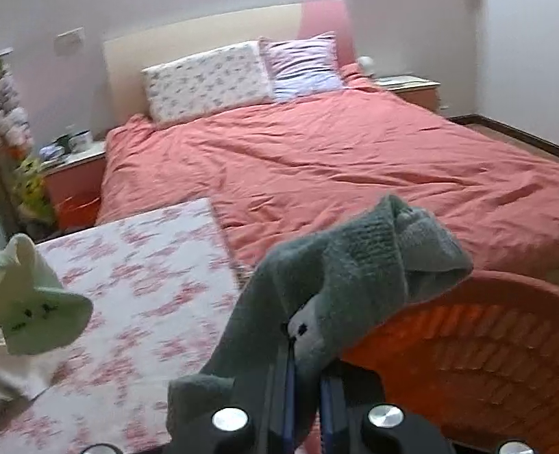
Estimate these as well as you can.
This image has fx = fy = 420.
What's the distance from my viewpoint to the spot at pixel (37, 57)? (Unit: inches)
roughly 81.0 inches

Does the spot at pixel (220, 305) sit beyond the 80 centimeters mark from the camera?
no

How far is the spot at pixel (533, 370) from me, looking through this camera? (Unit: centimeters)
roughly 36.2 centimeters

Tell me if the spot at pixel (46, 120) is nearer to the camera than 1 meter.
no

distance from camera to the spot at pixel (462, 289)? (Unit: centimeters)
roughly 37.9 centimeters

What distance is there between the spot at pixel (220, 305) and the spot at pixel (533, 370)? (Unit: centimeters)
roughly 32.8 centimeters

